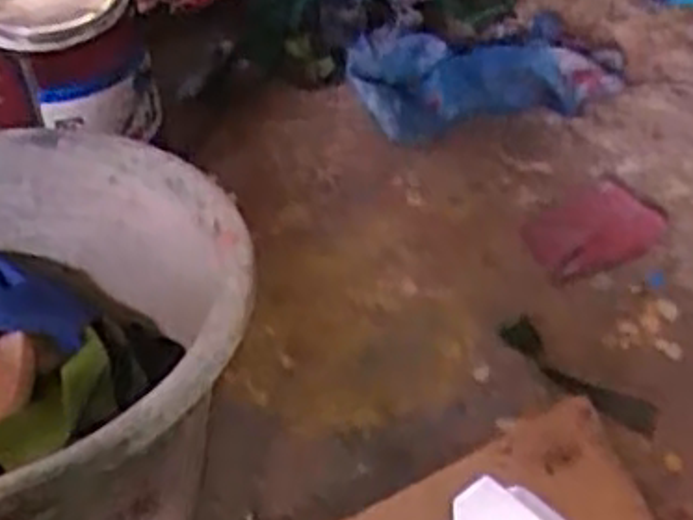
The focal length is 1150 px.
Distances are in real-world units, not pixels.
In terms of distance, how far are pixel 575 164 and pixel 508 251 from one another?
0.336 feet

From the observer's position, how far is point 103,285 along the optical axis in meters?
0.63

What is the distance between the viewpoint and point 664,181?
2.484 ft

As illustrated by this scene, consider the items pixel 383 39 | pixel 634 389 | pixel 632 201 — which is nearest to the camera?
pixel 634 389

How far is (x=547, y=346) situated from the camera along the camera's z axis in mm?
669

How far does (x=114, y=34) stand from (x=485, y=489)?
1.523 ft

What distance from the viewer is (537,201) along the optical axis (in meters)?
0.75

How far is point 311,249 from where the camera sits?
29.13 inches

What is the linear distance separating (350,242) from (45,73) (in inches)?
8.33

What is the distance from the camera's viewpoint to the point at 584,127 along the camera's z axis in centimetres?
80.6

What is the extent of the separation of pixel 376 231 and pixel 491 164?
97 millimetres

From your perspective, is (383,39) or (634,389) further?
(383,39)

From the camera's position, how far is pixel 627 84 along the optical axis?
2.690ft

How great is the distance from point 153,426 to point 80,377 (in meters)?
0.15

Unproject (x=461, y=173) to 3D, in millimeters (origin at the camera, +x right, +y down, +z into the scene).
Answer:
(79, -58, 768)

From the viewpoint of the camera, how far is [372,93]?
81.0 centimetres

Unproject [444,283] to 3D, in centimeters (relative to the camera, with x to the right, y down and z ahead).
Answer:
(6.2, 1.4, 71.1)

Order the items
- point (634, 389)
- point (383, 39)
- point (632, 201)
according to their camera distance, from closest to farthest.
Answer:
1. point (634, 389)
2. point (632, 201)
3. point (383, 39)

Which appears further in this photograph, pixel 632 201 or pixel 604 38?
pixel 604 38

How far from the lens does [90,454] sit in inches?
17.55

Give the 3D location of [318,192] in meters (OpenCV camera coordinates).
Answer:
(-0.017, -0.045, 0.763)

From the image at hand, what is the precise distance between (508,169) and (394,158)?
7.8cm
